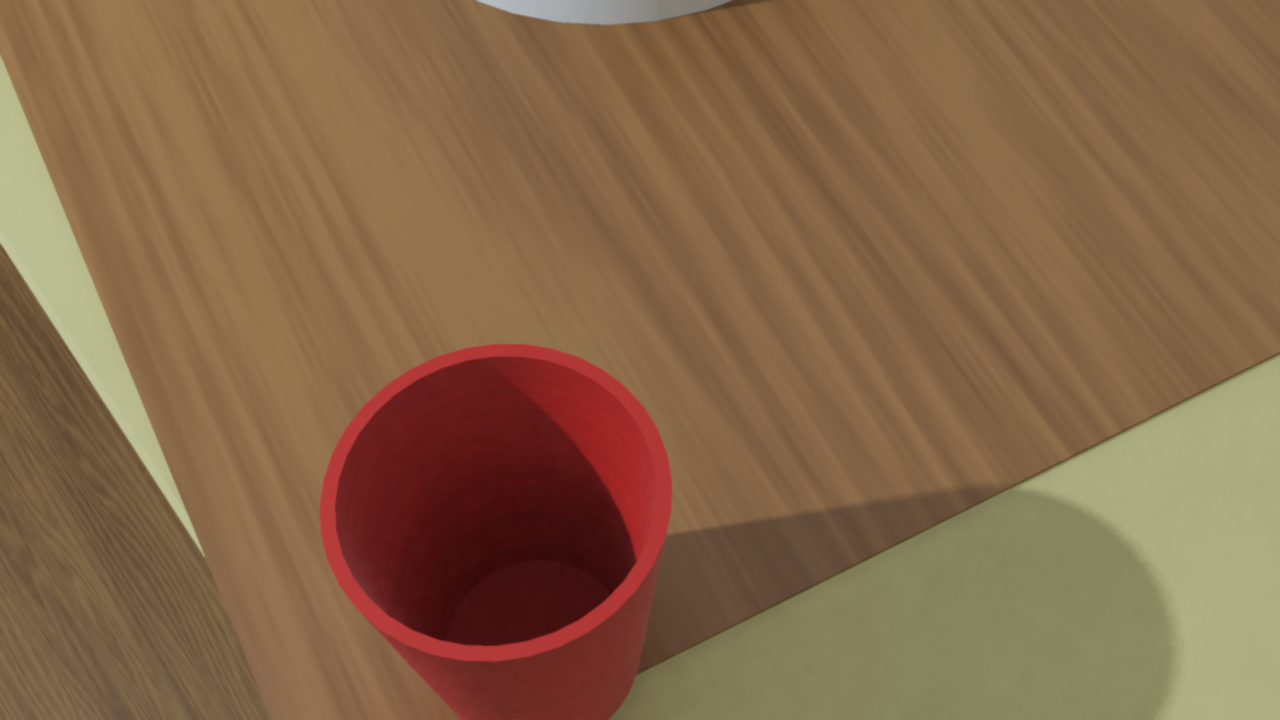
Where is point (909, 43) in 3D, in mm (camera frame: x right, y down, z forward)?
(77, -91, 493)

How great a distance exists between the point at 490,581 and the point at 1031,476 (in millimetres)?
134

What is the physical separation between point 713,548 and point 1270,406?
14.4cm

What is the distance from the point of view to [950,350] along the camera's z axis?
0.439 metres

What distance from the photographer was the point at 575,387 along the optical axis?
0.352m

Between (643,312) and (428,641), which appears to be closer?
(428,641)

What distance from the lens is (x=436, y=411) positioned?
1.174ft

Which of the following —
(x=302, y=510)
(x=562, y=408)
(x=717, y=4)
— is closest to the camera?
(x=562, y=408)

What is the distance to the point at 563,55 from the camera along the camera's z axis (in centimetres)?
49.7

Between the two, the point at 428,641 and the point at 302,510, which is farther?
the point at 302,510

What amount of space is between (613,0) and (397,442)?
188 millimetres

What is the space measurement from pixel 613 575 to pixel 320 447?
0.088 metres

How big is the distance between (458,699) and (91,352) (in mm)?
163

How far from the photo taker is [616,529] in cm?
38.1

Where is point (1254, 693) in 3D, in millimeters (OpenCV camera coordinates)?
(139, 76, 390)

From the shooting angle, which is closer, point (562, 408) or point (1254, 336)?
point (562, 408)

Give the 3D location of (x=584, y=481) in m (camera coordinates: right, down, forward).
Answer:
(-0.012, 0.027, 0.378)

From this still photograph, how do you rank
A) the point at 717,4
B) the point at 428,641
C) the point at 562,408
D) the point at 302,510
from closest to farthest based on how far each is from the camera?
the point at 428,641 < the point at 562,408 < the point at 302,510 < the point at 717,4

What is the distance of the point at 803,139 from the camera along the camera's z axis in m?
0.477

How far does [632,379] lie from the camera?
44.0 cm

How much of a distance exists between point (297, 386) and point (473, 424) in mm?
94

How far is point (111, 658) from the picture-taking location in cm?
130.8

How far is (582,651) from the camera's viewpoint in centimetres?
32.8
